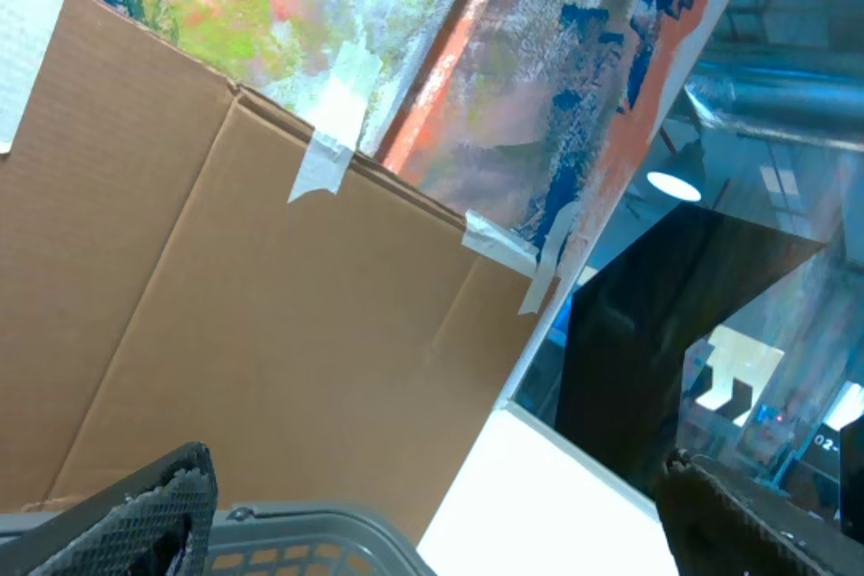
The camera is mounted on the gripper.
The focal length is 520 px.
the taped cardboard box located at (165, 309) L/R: left
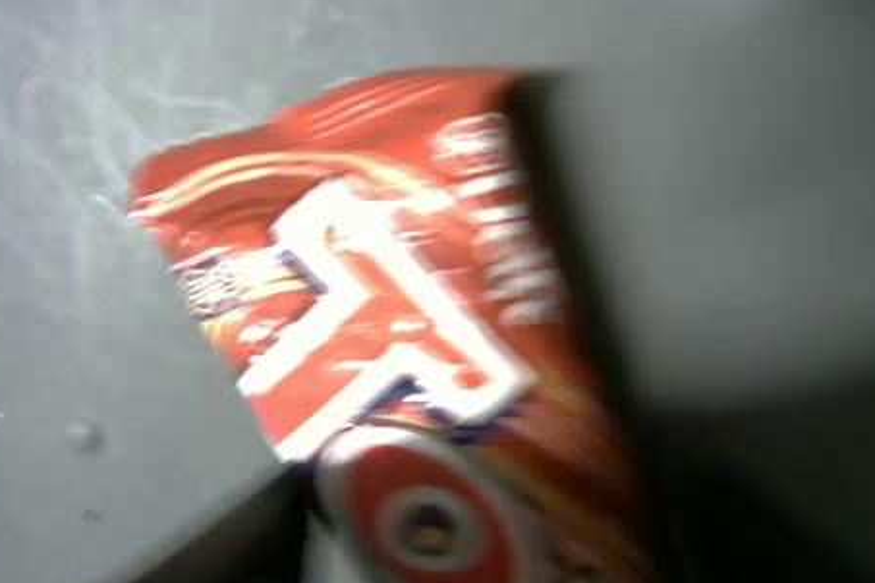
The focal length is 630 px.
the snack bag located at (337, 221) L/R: left
